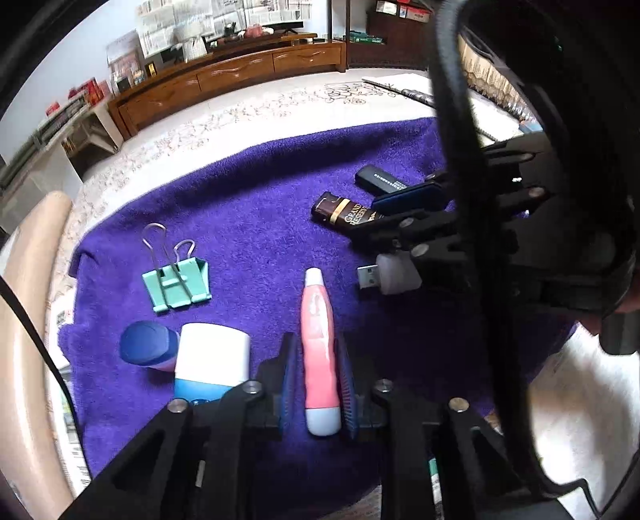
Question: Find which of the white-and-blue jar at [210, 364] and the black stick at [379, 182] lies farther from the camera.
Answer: the black stick

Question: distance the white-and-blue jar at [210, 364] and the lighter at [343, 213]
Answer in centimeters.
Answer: 12.0cm

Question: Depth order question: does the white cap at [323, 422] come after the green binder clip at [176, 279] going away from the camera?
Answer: no

